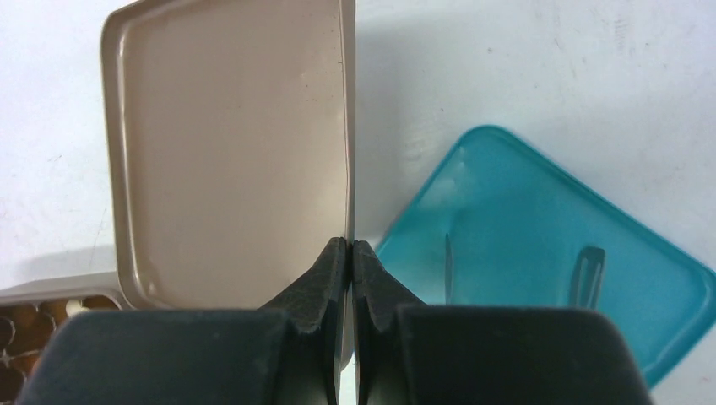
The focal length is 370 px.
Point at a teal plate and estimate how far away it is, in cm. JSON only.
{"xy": [508, 238], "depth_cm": 24.2}
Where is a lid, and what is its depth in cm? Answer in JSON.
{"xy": [227, 72], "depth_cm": 17.3}
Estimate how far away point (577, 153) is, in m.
0.23
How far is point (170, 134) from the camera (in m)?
0.19
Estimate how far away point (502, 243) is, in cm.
24.3
